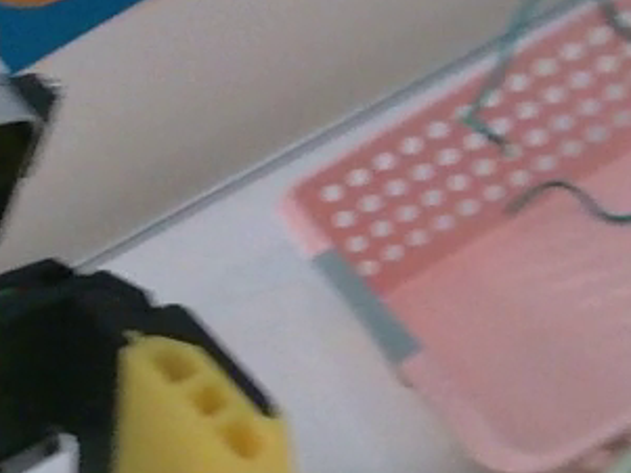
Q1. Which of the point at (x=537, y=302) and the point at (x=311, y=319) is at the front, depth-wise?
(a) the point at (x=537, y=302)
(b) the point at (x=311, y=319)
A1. (a) the point at (x=537, y=302)

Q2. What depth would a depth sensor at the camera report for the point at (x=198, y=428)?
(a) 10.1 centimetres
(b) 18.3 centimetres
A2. (b) 18.3 centimetres

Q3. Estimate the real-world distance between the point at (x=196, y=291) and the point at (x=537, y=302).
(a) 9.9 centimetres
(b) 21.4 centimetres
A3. (b) 21.4 centimetres

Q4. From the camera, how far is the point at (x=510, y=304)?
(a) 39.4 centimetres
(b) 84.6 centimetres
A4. (a) 39.4 centimetres

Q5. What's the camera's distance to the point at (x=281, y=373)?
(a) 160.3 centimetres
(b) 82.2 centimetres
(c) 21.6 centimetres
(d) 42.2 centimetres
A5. (d) 42.2 centimetres

